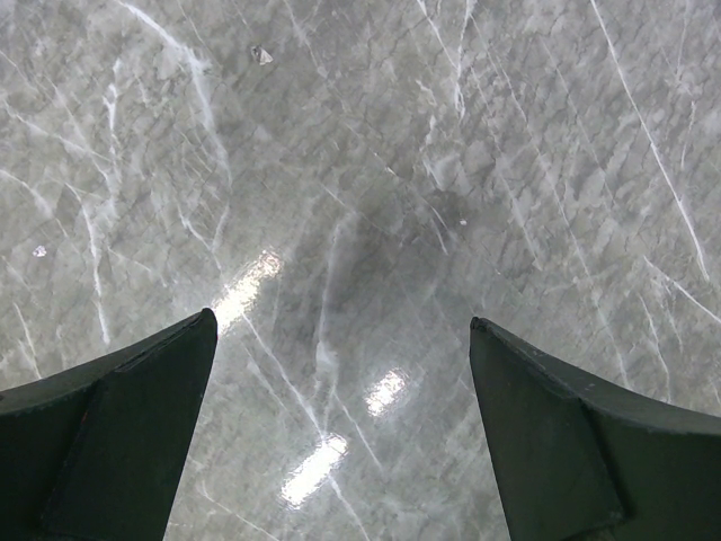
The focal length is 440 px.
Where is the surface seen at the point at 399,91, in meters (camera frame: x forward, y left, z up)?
(0.276, -0.025, 0.114)

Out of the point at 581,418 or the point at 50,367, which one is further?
the point at 50,367

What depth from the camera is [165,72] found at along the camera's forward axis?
0.866 ft

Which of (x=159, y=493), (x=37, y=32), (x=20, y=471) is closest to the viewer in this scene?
(x=20, y=471)

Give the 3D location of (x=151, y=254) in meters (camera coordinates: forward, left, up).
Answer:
(0.265, 0.125, 0.012)

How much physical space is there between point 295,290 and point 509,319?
5.44 inches

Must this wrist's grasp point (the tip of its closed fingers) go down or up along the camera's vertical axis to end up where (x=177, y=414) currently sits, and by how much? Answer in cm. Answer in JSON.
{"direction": "down", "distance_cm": 2.1}

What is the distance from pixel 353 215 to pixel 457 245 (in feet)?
0.227

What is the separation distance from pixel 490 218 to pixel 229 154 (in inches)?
6.62

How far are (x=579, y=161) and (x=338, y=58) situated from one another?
169 mm

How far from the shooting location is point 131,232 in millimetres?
264

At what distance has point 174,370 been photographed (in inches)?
4.56

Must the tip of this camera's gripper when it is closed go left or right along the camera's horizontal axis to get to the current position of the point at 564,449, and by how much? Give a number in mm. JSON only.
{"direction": "right", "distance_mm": 44}

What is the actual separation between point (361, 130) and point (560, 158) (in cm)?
13.1

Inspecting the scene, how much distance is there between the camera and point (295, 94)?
271 mm

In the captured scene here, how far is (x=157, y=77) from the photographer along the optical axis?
0.865 ft

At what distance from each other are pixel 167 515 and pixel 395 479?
0.641 feet

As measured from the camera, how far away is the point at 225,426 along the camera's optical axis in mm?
270

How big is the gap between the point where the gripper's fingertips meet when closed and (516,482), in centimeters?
7.0

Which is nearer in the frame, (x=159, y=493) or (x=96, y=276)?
(x=159, y=493)

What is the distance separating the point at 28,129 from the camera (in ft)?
0.846

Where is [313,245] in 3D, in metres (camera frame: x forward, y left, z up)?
(0.273, 0.028, 0.017)

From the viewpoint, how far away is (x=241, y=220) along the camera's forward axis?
0.269 meters

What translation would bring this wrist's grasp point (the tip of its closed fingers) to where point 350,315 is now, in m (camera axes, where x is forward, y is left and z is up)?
(0.126, -0.001, -0.008)

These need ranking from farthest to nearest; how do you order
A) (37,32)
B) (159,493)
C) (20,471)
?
(37,32) → (159,493) → (20,471)

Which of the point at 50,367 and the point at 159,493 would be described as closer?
the point at 159,493

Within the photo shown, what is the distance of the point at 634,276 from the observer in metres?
0.291
